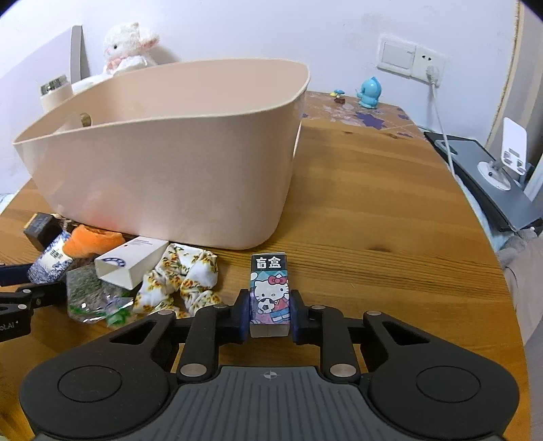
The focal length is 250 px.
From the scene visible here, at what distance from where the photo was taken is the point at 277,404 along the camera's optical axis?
4.6cm

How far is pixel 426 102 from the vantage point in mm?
483

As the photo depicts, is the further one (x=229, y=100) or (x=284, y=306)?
(x=229, y=100)

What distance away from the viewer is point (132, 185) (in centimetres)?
14.8

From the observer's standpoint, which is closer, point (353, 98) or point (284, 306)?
point (284, 306)

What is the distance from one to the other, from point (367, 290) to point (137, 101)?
373 millimetres

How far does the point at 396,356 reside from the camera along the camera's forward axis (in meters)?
0.059

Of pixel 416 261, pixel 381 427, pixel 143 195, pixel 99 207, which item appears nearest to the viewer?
pixel 381 427

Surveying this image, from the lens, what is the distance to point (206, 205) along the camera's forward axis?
15.6cm

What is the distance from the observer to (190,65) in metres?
0.254

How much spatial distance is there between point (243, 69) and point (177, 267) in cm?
23.5

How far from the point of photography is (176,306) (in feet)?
0.529

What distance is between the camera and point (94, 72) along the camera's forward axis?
1.589 feet

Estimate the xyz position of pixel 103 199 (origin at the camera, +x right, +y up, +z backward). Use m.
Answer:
(-0.132, 0.030, -0.167)

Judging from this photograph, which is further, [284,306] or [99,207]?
[99,207]

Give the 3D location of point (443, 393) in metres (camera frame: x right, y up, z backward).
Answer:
(0.040, -0.036, -0.041)

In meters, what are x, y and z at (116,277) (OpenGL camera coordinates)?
(-0.102, -0.026, -0.144)

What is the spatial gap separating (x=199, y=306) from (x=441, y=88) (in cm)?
69.1

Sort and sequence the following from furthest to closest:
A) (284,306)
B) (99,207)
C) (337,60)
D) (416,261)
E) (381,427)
(337,60) → (416,261) → (99,207) → (284,306) → (381,427)

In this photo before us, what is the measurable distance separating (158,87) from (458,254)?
41.4cm

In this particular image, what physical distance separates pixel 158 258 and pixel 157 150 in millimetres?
87

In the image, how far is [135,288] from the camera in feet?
0.497

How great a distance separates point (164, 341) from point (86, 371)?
31mm
